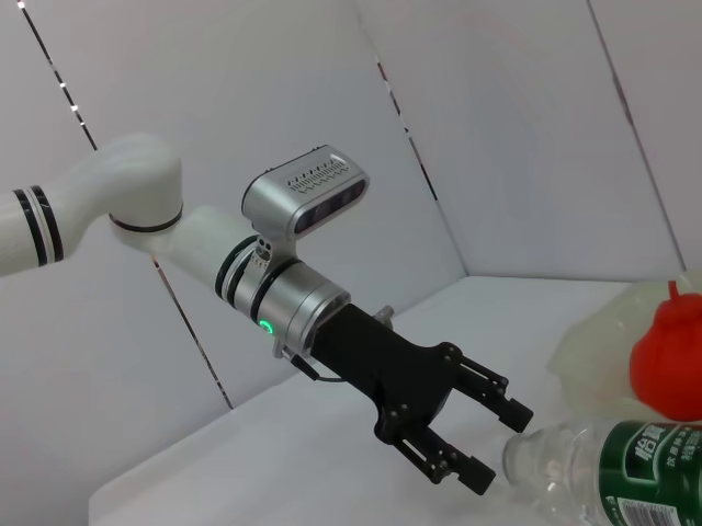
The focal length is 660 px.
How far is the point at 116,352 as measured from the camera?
0.857 meters

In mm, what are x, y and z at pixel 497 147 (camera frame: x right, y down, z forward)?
(168, -142, 804)

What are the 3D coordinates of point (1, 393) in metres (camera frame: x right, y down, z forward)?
(-0.432, 0.157, 0.813)

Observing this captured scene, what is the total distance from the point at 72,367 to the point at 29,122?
304 mm

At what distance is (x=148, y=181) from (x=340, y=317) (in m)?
0.166

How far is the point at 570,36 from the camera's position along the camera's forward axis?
628 millimetres

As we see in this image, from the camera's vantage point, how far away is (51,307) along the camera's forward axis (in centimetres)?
82.7

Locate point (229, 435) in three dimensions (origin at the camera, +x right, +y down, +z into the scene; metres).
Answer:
(-0.155, 0.207, 0.806)

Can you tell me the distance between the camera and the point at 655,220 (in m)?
0.643

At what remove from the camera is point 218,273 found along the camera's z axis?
48.1cm

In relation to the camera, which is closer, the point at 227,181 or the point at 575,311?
the point at 575,311

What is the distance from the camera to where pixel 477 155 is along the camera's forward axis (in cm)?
84.6

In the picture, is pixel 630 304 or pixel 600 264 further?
pixel 600 264

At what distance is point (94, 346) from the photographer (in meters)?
0.848

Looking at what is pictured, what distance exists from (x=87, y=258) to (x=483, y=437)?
55.1 cm

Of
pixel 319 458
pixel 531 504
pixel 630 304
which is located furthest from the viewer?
pixel 319 458

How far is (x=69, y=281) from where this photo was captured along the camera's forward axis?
832 mm

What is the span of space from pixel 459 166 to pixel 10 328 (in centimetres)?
60.1

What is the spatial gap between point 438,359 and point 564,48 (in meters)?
0.373

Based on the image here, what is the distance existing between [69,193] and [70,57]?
1.419ft

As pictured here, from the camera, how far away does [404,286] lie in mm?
991

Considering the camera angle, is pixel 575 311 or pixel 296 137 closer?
pixel 575 311

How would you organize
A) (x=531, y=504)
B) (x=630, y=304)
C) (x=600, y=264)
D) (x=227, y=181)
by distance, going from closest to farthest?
(x=531, y=504)
(x=630, y=304)
(x=600, y=264)
(x=227, y=181)
